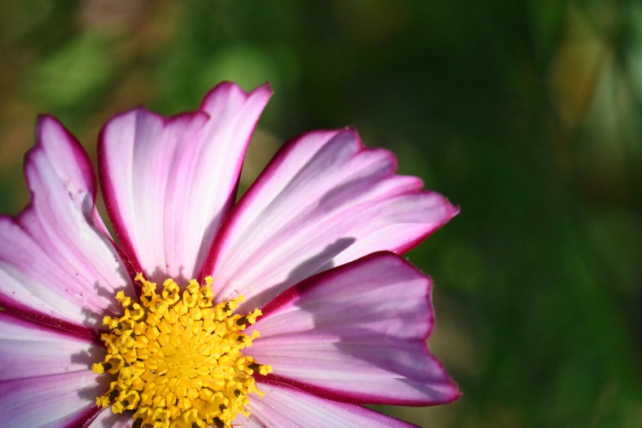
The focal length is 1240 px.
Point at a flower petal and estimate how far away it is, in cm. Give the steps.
Pixel: (319, 215)
Edges: (206, 260), (417, 178)
Size in pixels = sqrt((417 - 206)^2 + (260 - 178)^2) = 226 px
Physical size: about 2.5 cm
Distance = focal length * physical size / size in pixels = 1240 * 2.5 / 226 = 13.7 cm
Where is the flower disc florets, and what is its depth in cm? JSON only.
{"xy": [179, 364], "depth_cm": 14.2}
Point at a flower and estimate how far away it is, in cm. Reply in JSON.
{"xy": [208, 378], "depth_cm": 14.3}
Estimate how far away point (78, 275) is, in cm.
13.7
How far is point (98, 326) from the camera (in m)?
0.141
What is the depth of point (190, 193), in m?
0.136
